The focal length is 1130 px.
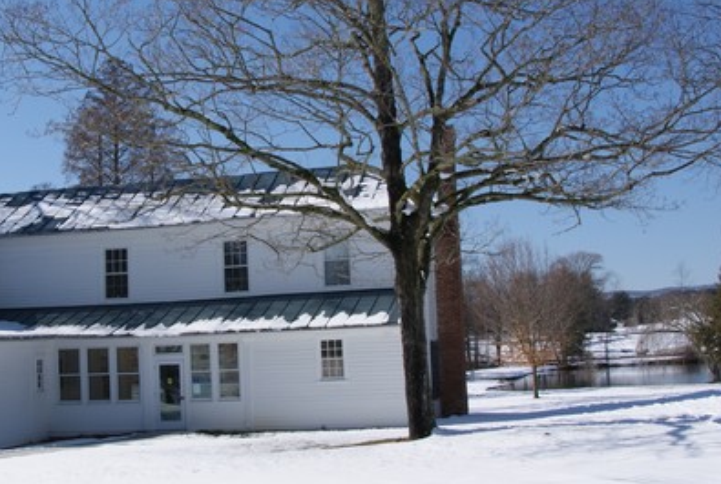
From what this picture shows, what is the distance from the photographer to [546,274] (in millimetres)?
69842

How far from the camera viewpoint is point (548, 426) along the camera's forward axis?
22.1m

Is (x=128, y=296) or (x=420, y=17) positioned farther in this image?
(x=128, y=296)

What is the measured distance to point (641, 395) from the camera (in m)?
33.1

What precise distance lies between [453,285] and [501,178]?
11.9m

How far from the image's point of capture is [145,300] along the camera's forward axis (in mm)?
31139

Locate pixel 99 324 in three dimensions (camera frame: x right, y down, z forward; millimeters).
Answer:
(-6978, 2215, 29867)

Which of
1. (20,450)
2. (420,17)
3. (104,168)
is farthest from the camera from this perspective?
(104,168)

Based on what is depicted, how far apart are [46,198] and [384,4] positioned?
1859 centimetres

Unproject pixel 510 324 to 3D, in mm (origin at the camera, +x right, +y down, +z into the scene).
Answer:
(6943, 3828, 54635)

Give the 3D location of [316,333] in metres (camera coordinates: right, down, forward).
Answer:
(-1.09, 2.23, 27.89)

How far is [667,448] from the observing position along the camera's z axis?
16.5 m

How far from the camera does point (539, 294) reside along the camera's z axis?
57016 mm

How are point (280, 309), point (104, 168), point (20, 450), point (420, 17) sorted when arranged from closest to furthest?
point (420, 17)
point (20, 450)
point (280, 309)
point (104, 168)

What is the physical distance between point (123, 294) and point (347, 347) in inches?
290

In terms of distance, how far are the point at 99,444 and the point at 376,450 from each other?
8.43m

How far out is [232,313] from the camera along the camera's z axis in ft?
96.5

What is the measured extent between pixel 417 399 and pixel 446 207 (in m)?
3.75

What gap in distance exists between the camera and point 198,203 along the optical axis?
30830 mm

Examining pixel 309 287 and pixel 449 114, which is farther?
pixel 309 287

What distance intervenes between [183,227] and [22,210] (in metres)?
6.04

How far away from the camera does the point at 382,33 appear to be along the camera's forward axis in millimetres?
18406

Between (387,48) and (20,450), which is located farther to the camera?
(20,450)
